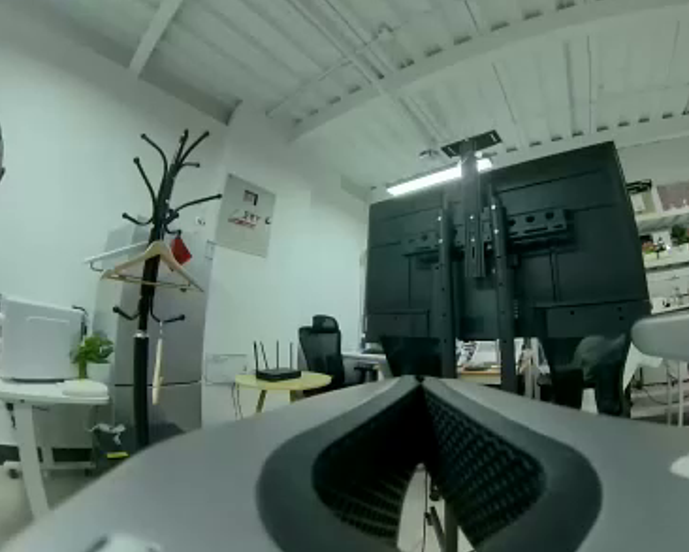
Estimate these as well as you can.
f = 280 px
[request] Tell me the distance from the viewpoint to the spot at pixel (514,364). Use a full sentence.
[reply] The photo places the spot at pixel (514,364) at a depth of 74.4cm.
[request] the depth at the spot at pixel (571,159)? Use a full sentence.
[reply] The camera sees the spot at pixel (571,159) at a depth of 76.4cm.
[request] Distance from camera: which is greater, the spot at pixel (279,100) or the spot at pixel (514,377)? Use a full sentence.
[reply] Comparing the spot at pixel (279,100) with the spot at pixel (514,377), the object at greater depth is the spot at pixel (279,100).
[request] Find the distance between the spot at pixel (339,149) and the camera. Use a full sentence.
[reply] From the viewpoint of this photo, the spot at pixel (339,149) is 299.5cm away.
[request] Checking: how far is the spot at pixel (511,161) from my camera right now? Use a full sentence.
[reply] The distance between the lens and the spot at pixel (511,161) is 259.3cm.
[request] The spot at pixel (411,302) — depth? Use a full sentence.
[reply] From where the picture was taken, the spot at pixel (411,302) is about 119.9cm away.
